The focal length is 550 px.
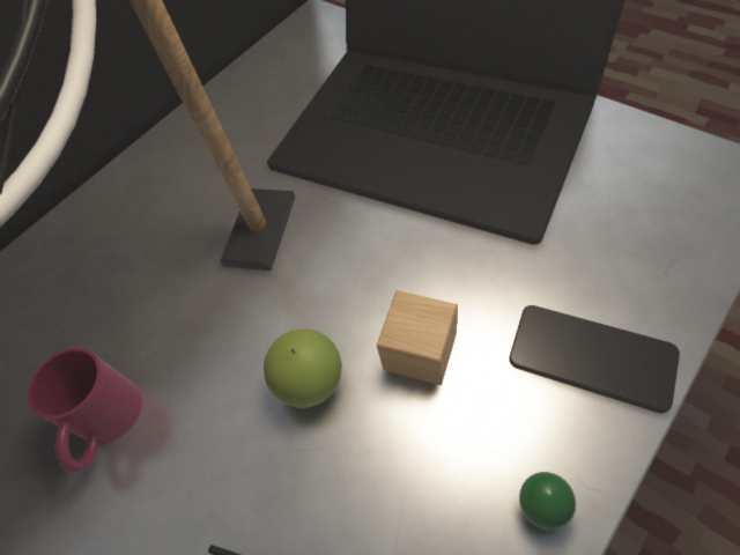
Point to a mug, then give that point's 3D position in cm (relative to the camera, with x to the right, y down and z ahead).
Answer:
(95, 414), at (-24.4, 12.2, 48.5)

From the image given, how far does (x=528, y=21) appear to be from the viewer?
653mm

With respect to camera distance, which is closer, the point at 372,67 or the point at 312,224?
the point at 312,224

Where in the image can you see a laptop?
(457, 108)

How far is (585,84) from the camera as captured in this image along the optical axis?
667 millimetres

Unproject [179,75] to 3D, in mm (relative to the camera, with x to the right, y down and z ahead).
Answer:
(-156, -165, 447)

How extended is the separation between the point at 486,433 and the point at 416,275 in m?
0.178

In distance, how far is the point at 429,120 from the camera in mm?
686

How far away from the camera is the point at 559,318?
1.725ft

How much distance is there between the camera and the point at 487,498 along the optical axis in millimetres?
457

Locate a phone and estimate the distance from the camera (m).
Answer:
(597,357), 0.500 m

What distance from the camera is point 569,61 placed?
0.660 meters

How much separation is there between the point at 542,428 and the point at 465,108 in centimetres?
40.6

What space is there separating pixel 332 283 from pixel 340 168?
0.517 feet

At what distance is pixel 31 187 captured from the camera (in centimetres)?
31.1

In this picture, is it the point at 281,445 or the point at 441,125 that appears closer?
the point at 281,445

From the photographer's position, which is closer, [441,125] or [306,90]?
[441,125]

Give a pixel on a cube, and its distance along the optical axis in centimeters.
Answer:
(417, 337), 48.0 centimeters

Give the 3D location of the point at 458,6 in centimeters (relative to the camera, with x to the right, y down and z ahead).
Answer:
(11.0, -33.7, 68.0)

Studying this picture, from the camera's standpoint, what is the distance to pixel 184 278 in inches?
24.47

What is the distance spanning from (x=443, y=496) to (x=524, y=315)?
0.187m
